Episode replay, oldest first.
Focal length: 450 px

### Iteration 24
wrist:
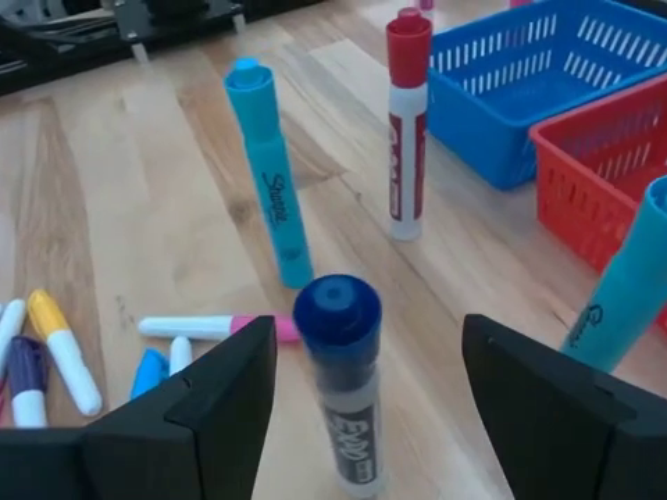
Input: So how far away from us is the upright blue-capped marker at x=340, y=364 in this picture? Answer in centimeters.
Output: 9.3 centimetres or so.
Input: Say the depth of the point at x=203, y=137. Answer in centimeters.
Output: 35.0 centimetres, roughly.
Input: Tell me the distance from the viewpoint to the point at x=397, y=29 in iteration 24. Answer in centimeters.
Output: 17.8 centimetres, roughly.
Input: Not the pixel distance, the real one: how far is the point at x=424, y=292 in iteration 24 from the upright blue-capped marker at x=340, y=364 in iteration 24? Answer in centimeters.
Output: Estimated: 14.7 centimetres.

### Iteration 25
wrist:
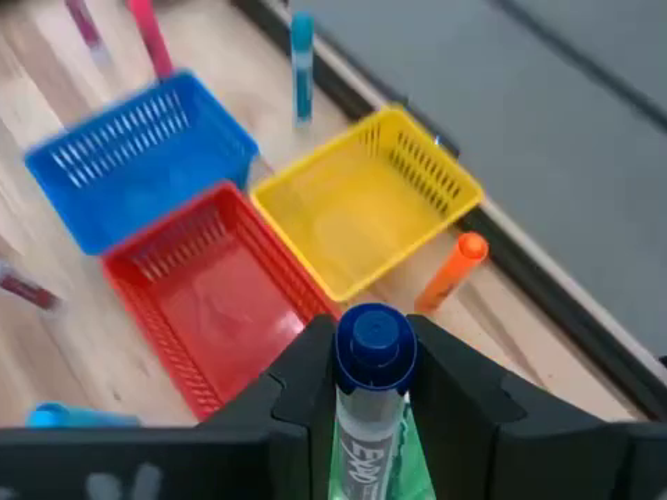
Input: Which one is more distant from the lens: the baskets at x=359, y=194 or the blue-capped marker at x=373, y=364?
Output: Farther: the baskets
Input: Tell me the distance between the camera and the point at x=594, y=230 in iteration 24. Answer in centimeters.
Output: 21.2 centimetres or so.
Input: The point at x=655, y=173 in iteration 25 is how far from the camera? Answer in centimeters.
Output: Depth: 151.5 centimetres.
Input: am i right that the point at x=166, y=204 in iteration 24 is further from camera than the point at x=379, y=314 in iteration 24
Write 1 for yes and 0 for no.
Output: 1
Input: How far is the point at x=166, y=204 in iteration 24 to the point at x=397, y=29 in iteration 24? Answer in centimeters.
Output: Approximately 19.2 centimetres.
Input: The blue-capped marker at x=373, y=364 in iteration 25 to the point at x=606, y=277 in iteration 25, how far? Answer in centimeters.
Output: Close to 149.9 centimetres.
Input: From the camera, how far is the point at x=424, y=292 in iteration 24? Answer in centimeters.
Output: Approximately 23.2 centimetres.
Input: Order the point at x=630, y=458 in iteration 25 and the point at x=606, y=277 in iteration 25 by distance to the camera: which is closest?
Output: Going with the point at x=630, y=458 in iteration 25.
